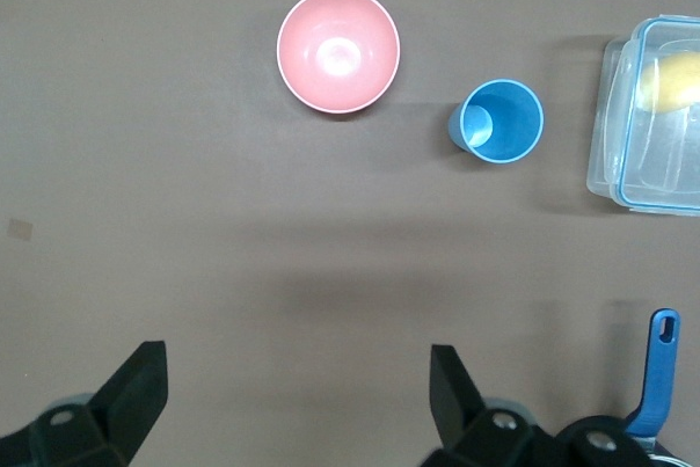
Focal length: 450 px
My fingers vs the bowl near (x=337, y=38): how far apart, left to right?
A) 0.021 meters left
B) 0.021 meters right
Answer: B
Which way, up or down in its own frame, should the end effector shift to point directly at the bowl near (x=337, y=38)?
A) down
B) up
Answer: B
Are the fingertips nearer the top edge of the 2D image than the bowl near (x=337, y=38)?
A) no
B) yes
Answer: A
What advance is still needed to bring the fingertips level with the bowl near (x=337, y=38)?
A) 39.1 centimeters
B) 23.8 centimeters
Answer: A
